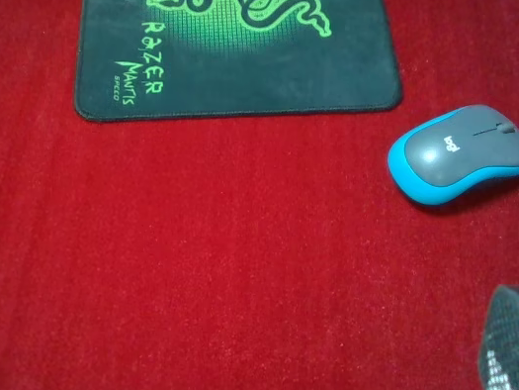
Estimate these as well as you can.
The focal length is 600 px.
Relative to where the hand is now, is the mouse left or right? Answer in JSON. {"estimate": "right"}
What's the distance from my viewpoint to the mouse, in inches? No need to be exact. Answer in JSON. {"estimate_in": 15}
